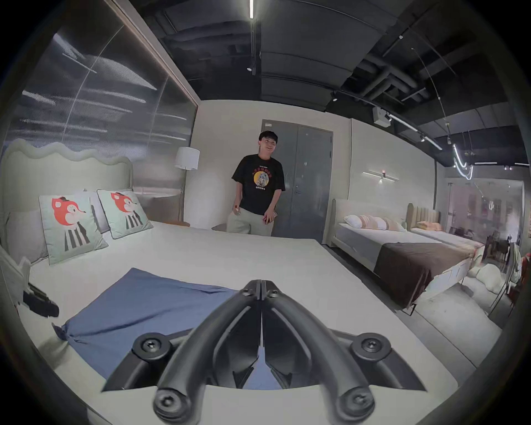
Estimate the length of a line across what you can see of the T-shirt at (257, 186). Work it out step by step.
True span ≈ 60.0 cm
Edges: (245, 209), (272, 158)
Span in the image = √((272 - 245)² + (209 - 158)²) = 58 px
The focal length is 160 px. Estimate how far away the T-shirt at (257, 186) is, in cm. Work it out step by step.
Distance = focal length · true span / span in the image = 160 · 60.0 / 58 = 165.5 cm
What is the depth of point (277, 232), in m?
2.97
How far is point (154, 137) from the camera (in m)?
1.64
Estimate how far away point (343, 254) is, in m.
2.44
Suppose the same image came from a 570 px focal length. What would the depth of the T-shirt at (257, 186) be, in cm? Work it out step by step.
Distance = focal length · true span / span in the image = 570 · 60.0 / 58 = 589.7 cm
